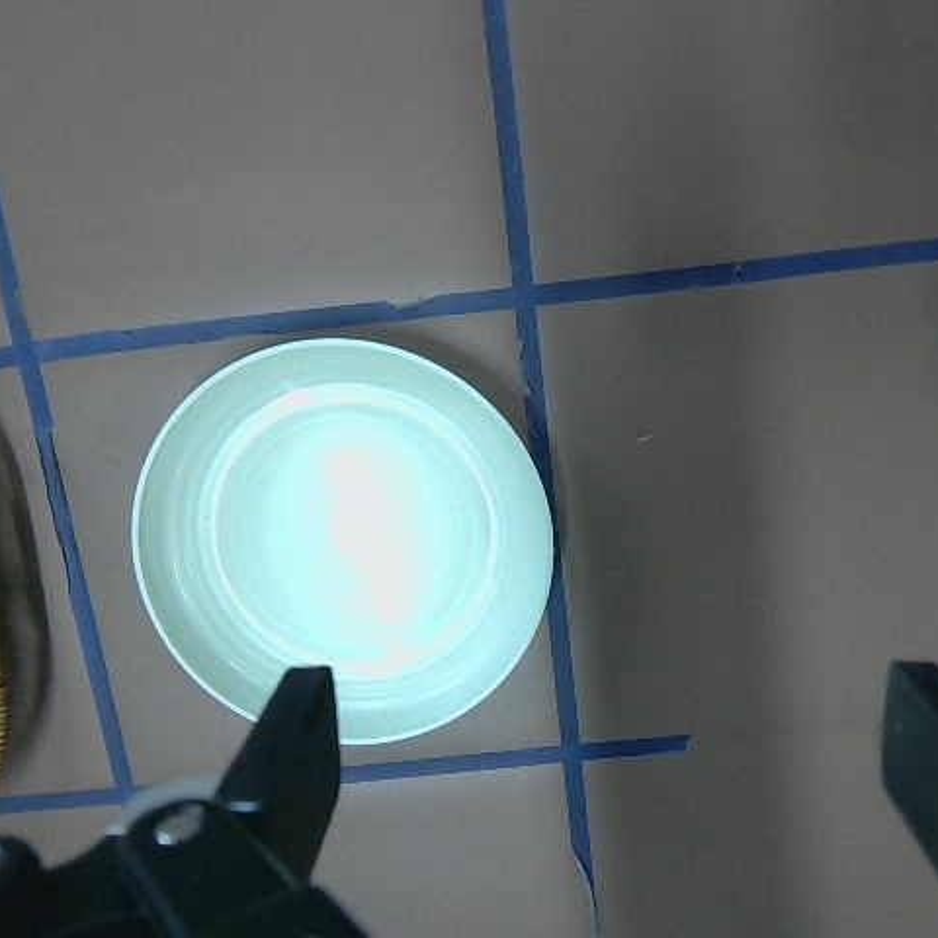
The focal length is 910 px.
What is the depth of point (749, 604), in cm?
46.0
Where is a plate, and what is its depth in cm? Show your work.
Location: (342, 509)
Edge pixels: (137, 485), (546, 590)
Span in the image = sqrt((546 - 137)^2 + (590 - 485)^2) = 422 px
Real span: about 19.7 cm
Depth = focal length * real span / span in the image = 910 * 19.7 / 422 = 42.5 cm
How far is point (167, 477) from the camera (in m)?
0.43
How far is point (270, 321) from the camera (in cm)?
42.9
